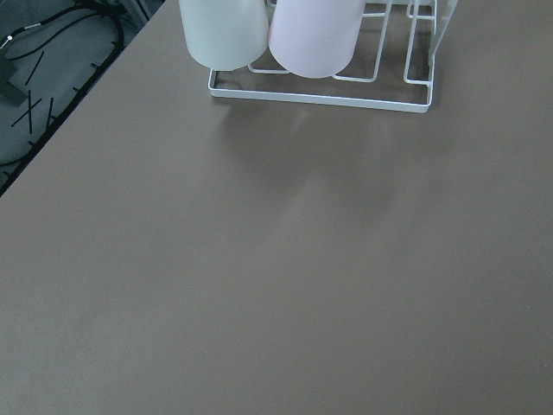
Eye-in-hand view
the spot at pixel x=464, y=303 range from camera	359 mm
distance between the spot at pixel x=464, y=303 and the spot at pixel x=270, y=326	176 mm
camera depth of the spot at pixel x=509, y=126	395 mm
